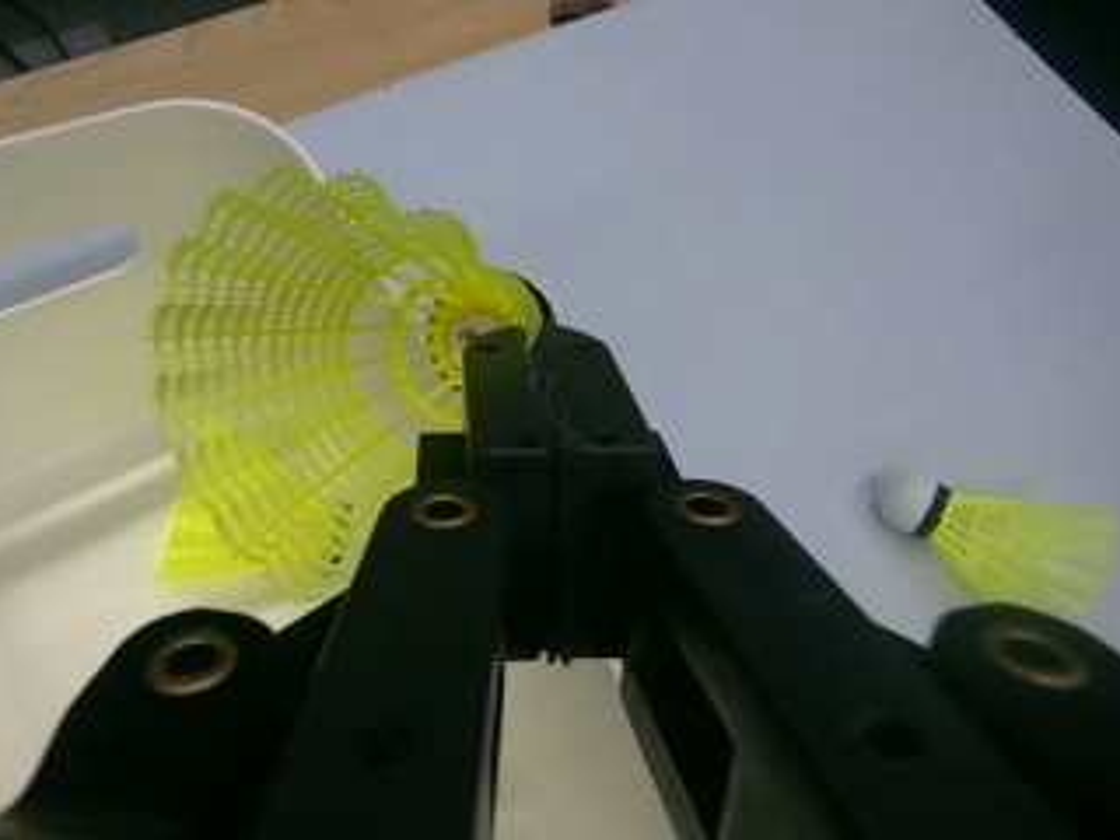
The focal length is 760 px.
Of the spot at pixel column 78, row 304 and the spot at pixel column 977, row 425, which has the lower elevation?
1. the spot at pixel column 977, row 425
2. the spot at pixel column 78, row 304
1
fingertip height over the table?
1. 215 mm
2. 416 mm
1
